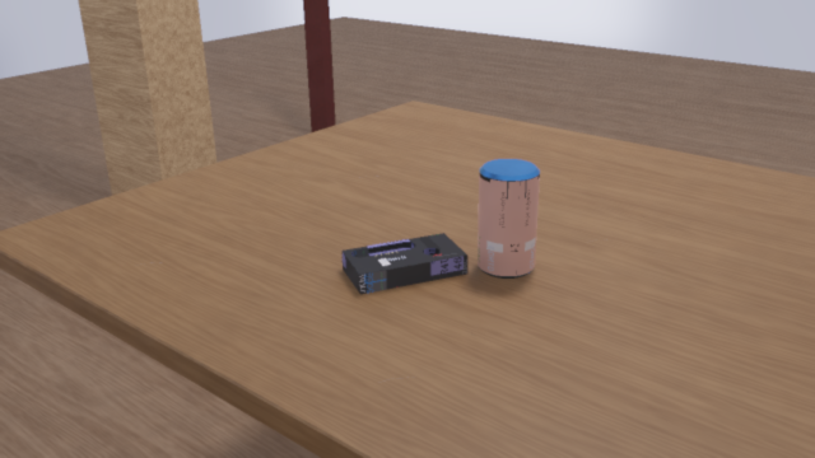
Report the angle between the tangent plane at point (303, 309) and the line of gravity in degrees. 90
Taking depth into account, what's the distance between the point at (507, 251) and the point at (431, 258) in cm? 8.5
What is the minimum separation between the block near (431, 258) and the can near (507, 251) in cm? 1.5
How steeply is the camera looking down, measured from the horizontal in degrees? 23
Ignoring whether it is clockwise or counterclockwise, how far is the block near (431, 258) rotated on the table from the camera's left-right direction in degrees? 21
